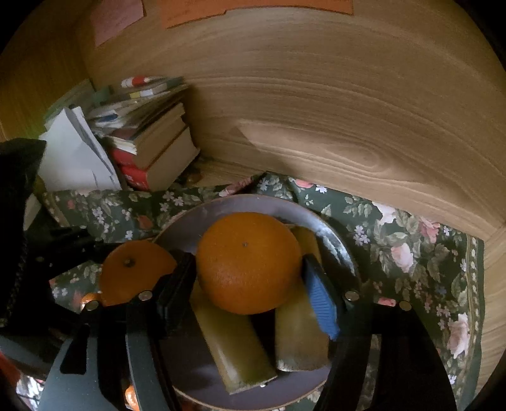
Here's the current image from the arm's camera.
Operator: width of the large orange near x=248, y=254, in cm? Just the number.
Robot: 5.7
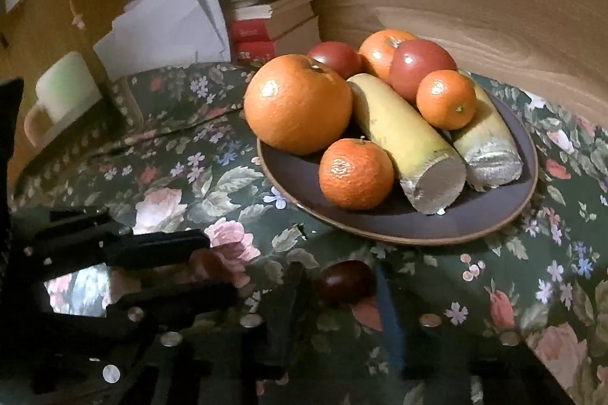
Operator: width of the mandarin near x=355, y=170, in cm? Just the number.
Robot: 3.6
